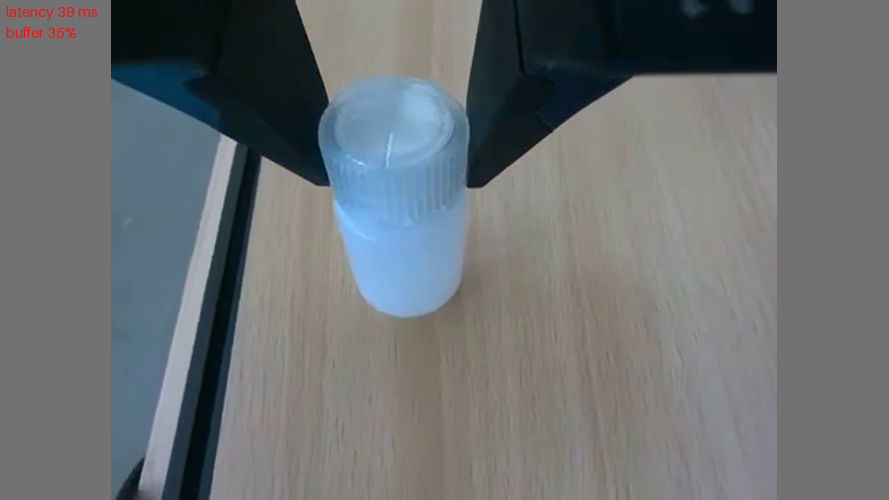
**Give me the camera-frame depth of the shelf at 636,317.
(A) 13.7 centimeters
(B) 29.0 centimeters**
A

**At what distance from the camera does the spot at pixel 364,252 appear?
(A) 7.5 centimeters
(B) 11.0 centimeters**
B

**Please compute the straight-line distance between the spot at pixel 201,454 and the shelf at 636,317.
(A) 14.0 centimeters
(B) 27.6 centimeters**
A

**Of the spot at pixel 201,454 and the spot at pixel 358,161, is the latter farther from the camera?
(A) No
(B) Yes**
A

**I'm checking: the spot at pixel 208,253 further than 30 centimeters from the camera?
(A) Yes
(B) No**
B

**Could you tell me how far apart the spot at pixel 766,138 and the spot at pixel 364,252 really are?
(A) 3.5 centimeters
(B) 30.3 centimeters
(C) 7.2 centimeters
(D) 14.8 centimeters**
D

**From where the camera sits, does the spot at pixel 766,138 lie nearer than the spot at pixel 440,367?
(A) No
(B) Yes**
A

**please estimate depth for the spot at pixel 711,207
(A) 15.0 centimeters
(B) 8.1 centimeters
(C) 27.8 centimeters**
A

